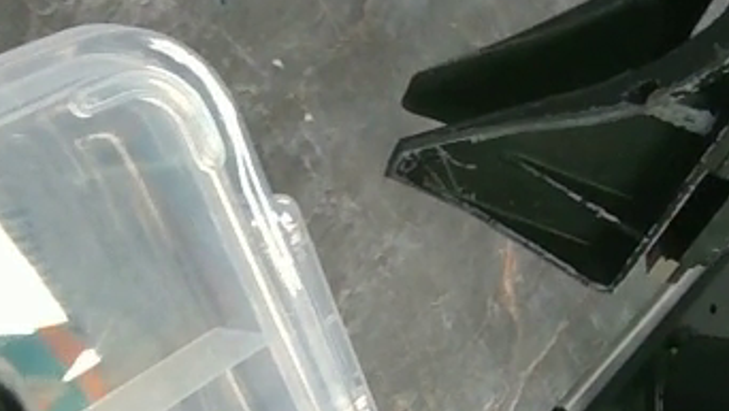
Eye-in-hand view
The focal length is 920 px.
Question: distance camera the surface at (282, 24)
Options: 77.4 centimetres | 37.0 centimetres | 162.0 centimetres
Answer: 37.0 centimetres

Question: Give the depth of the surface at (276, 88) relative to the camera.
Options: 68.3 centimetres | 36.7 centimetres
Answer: 36.7 centimetres

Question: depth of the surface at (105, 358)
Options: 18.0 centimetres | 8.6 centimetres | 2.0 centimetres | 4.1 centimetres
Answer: 18.0 centimetres

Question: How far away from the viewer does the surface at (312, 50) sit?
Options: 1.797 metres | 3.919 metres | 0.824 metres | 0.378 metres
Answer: 0.378 metres

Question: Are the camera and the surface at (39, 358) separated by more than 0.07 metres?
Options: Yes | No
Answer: Yes

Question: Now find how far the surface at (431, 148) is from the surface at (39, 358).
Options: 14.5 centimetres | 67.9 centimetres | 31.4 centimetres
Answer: 14.5 centimetres

